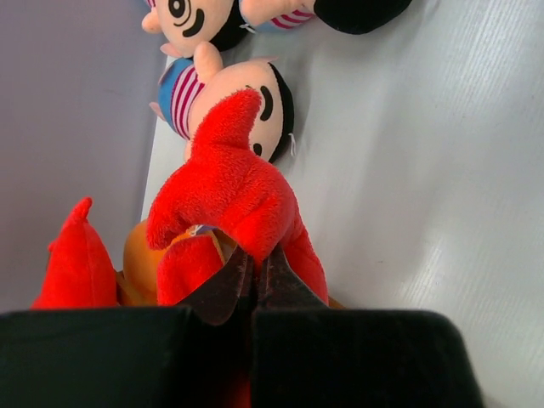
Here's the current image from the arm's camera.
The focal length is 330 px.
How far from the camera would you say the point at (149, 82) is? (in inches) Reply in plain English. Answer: Around 18.2 in.
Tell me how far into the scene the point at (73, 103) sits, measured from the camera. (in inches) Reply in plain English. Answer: 15.2 in, roughly.
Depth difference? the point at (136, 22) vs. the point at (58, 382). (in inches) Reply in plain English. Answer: Looks like 15.3 in.
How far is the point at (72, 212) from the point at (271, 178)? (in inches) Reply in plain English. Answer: approx 10.2 in
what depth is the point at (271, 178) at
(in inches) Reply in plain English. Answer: Roughly 5.0 in from the viewpoint.
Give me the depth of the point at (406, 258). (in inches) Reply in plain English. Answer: Looks like 12.8 in.
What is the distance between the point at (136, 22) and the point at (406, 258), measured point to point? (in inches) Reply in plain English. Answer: The distance is about 16.8 in.
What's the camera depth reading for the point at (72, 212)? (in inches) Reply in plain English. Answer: Somewhere near 12.1 in.
